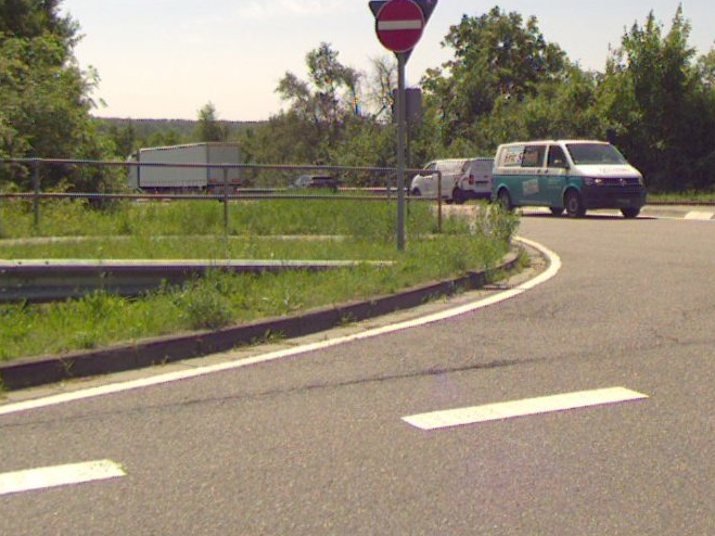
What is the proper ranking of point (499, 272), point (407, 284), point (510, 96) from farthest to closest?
point (510, 96), point (499, 272), point (407, 284)

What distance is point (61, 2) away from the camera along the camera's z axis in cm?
4488

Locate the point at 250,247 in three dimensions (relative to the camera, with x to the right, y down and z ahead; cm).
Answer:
(-106, -21, 1074)

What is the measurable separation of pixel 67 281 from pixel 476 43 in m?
47.7

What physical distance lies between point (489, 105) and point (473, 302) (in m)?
41.7

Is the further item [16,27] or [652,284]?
[16,27]

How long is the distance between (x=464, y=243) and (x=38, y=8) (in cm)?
3544

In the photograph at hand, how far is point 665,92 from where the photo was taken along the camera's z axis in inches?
1736

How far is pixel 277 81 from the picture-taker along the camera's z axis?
73.5 metres

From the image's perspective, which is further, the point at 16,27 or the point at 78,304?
the point at 16,27

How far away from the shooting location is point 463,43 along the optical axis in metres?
55.2

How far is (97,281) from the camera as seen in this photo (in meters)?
8.13

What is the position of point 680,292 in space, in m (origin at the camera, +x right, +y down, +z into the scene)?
(2.88, 0.21, 9.49)

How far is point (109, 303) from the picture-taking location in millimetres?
7499

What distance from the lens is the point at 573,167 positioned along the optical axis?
1033 inches

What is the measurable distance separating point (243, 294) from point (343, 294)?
0.88m

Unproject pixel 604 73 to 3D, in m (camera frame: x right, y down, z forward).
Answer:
(10.45, -7.84, 44.02)

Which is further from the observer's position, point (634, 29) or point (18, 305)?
point (634, 29)

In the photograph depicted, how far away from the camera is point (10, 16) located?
42098 millimetres

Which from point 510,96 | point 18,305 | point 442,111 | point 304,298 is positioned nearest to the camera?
point 18,305

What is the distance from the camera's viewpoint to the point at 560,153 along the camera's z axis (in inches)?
1048

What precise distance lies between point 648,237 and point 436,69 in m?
41.8

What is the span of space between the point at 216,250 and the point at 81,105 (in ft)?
92.2
